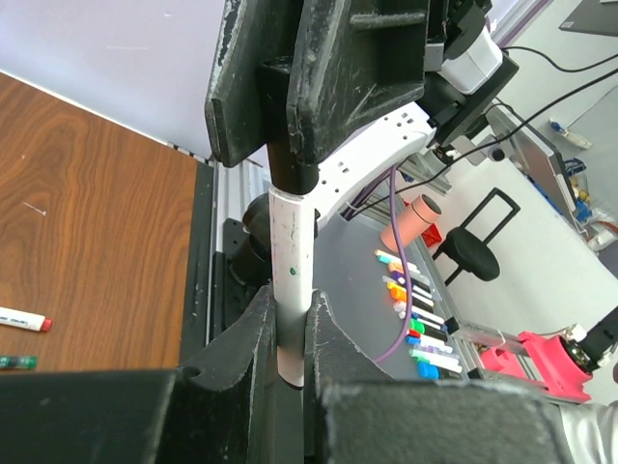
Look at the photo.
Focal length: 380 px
**what is distance of the surface at (87,130) to the camera
Measure in centimetres. Leave out the unit.**
53.8

**what is distance of the surface at (130,70) to the camera
Measure in centimetres. Leave out the unit.**
59.1

**what is distance of the surface at (592,309) to the camera
Measure in centimetres. Leave out the unit.**
187.8

**what is distance of the surface at (356,96) to the camera
Measure in centimetres. Leave out the unit.**
9.6

**what is distance of the surface at (81,417) to the camera
Measure in centimetres. Leave out the unit.**
3.2

